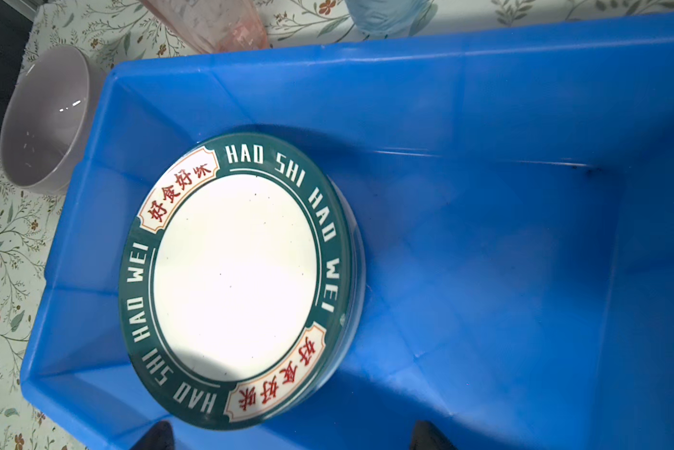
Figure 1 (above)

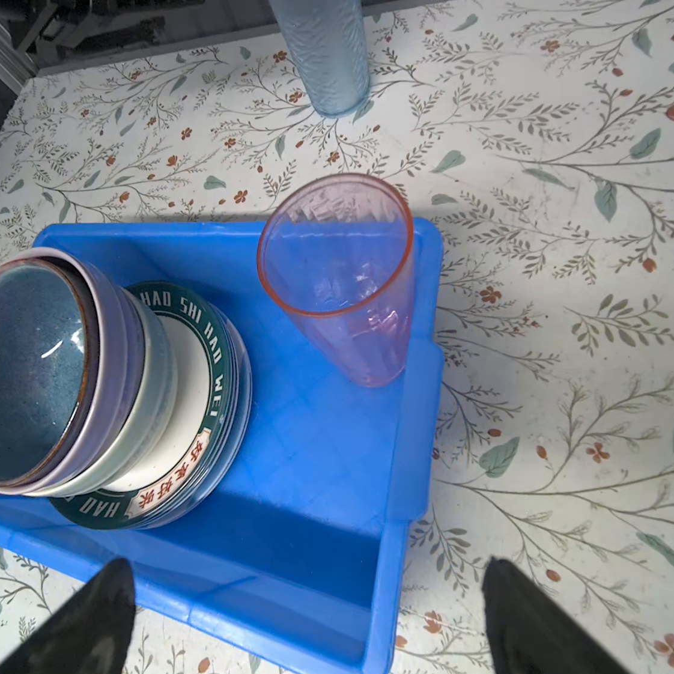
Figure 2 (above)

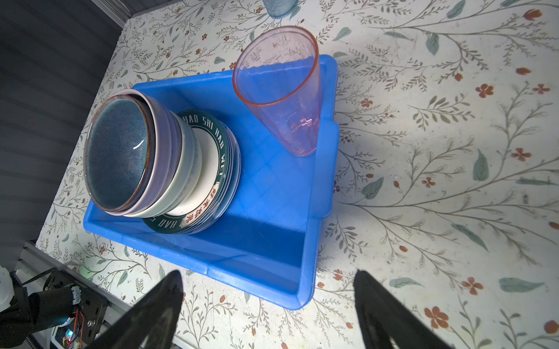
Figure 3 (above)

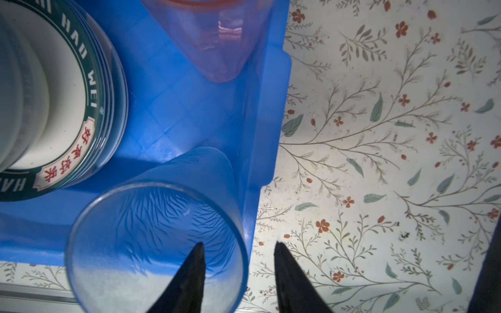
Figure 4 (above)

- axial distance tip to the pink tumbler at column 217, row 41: 4.5 centimetres.
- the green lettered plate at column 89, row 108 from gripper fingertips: 18.6 centimetres.
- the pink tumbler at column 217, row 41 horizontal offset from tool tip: Left 1.1 centimetres.
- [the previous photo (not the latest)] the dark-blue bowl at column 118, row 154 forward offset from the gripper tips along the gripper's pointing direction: 22.1 centimetres.
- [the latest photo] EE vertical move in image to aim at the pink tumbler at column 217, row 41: Up.
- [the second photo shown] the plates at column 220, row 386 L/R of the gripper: Left.
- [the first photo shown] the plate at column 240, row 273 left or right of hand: Left.
